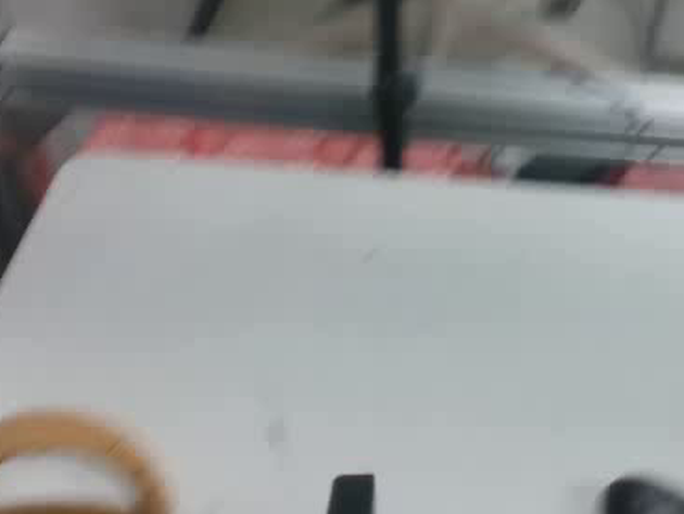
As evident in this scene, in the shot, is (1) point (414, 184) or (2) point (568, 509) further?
(1) point (414, 184)

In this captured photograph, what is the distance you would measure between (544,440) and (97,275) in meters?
0.320

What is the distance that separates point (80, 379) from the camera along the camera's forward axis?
0.703 m

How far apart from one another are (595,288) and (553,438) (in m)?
0.133

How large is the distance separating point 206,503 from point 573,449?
21.3cm

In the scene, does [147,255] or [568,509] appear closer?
[568,509]

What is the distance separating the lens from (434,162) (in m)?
1.021

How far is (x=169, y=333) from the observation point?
0.729 meters

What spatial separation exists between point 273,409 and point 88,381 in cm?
11.7

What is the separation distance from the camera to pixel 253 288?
2.479ft

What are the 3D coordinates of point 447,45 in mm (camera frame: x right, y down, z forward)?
(199, -397, 2118)

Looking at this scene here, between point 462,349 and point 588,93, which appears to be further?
point 588,93

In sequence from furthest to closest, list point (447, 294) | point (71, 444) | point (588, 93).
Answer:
point (588, 93), point (447, 294), point (71, 444)

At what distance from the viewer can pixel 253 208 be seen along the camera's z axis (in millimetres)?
815

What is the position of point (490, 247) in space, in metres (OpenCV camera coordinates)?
(0.103, -0.007, 0.777)

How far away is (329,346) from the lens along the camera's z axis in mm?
715

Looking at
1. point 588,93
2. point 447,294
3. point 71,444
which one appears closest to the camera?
point 71,444

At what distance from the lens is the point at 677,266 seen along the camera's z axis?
0.756 meters

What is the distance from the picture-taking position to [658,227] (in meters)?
0.784

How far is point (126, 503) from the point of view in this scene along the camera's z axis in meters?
0.634

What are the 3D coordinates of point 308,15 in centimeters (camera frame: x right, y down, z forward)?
(-7.2, -53.3, 252.9)

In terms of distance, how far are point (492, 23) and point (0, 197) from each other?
1.373 metres

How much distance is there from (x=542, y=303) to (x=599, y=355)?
0.057 m
